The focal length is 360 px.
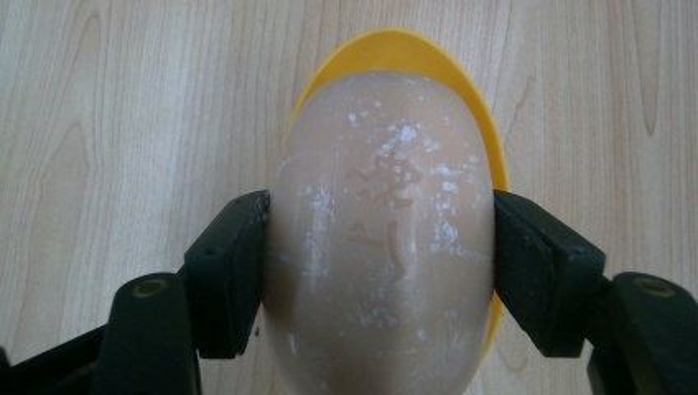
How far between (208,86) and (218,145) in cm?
3.2

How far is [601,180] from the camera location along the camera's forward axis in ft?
0.57

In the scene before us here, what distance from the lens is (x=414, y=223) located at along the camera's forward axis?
0.07 meters

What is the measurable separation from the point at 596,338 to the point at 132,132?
0.651ft

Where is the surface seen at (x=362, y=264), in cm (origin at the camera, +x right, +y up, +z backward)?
(0.3, -1.3, -7.1)

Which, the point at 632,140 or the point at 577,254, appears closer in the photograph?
the point at 577,254

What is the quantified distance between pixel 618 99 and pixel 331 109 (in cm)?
17.2

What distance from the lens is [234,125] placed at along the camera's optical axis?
0.18 metres

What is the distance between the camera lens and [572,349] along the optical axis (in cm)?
7.1

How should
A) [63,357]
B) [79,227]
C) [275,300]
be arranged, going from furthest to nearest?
[79,227], [275,300], [63,357]

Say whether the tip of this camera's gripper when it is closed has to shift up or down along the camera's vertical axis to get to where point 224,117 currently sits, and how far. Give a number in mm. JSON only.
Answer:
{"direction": "up", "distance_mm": 46}

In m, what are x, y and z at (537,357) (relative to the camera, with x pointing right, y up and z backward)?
(0.085, -0.073, -0.160)

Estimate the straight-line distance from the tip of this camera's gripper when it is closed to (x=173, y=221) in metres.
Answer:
0.11

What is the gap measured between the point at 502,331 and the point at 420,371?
108mm

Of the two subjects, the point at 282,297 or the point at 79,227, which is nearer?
the point at 282,297

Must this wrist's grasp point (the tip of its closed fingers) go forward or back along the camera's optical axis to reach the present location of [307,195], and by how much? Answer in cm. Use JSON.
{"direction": "back", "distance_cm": 3.5}

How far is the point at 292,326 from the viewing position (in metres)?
0.08

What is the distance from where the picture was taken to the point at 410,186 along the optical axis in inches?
2.86

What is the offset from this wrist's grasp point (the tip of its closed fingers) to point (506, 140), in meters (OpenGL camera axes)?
(0.069, 0.034, -0.063)

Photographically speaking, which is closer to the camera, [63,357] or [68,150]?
[63,357]

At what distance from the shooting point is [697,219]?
0.556 feet

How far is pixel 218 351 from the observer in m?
0.07

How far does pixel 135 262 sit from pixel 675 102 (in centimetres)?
27.6

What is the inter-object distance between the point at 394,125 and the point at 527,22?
0.515ft

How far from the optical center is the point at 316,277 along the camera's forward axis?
0.07 meters

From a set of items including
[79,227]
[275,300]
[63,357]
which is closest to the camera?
[63,357]

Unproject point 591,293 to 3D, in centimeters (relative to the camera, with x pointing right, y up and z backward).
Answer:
(4.6, -1.8, -6.7)
